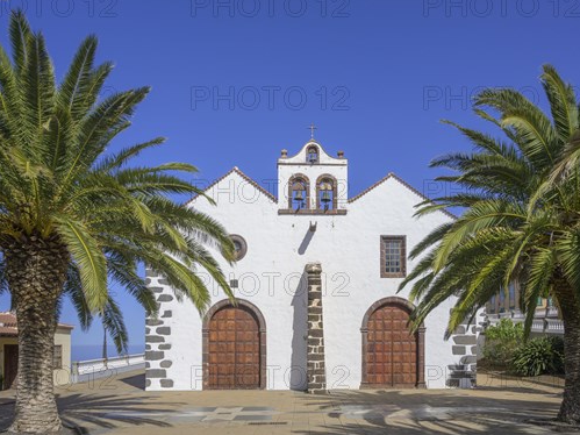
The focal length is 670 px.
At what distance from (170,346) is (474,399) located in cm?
985

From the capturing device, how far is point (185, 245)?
11.9 metres

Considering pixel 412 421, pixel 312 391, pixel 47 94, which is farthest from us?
pixel 312 391

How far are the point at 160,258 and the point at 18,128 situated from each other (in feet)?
12.0

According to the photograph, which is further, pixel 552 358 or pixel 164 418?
pixel 552 358

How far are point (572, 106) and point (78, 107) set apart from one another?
9.61 m

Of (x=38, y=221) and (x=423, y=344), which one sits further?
(x=423, y=344)

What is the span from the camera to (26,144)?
12340 millimetres

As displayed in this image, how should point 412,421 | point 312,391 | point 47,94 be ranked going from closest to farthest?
1. point 47,94
2. point 412,421
3. point 312,391

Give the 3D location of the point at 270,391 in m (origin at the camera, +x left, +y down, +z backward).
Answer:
(0.64, 5.65, -21.61)

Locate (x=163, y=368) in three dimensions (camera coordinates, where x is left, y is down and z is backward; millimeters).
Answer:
(4188, 4980, -22085)

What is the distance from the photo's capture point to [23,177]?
11.6m

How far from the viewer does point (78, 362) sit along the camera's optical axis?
27002mm

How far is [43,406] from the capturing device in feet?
41.9

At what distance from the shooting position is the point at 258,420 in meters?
15.3

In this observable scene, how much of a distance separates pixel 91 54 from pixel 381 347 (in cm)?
1394

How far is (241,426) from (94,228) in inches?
209

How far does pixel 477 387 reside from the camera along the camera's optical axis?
2212 cm

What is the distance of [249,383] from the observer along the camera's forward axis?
2216 centimetres

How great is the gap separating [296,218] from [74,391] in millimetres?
9718

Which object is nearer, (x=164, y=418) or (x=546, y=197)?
(x=546, y=197)

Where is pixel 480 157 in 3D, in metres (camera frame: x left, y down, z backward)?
(-3.96, -1.24, -13.77)

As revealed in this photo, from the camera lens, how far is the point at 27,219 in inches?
490
